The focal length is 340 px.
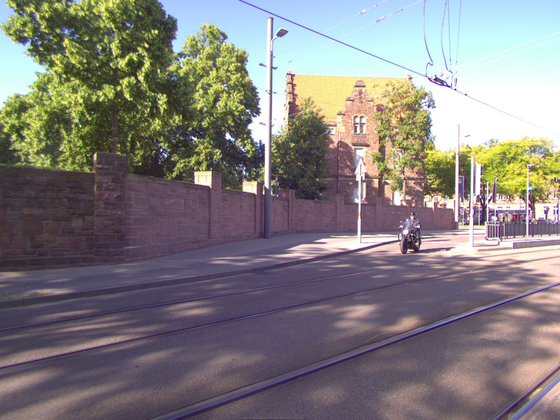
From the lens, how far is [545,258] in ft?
40.9

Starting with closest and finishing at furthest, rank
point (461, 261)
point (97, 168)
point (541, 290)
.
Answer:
point (541, 290) → point (97, 168) → point (461, 261)

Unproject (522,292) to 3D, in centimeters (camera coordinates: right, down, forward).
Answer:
(489, 159, 707)

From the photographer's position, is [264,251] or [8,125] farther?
[8,125]

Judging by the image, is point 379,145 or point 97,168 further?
point 379,145

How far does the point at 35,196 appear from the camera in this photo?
26.0 ft

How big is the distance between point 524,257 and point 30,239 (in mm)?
15592

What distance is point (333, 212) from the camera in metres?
24.4

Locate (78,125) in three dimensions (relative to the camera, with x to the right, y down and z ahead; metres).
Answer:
(-10.61, -4.29, 17.93)

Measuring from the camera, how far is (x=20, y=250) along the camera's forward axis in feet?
25.5

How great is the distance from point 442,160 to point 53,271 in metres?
64.4

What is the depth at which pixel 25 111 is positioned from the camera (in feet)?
50.5

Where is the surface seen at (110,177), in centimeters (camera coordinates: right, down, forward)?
(-438, -80, 876)

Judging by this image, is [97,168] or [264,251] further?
[264,251]

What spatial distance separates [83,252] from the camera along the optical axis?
8.50m

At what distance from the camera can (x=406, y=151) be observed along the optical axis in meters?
38.3

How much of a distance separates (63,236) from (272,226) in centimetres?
1182

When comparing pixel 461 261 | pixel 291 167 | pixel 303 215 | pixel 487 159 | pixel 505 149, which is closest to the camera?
pixel 461 261

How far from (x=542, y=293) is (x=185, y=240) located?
9452 millimetres

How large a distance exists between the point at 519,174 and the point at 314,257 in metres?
47.0

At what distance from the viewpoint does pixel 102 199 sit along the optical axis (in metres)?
8.69

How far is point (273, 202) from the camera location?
19150 millimetres

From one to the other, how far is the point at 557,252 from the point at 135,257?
16481 millimetres
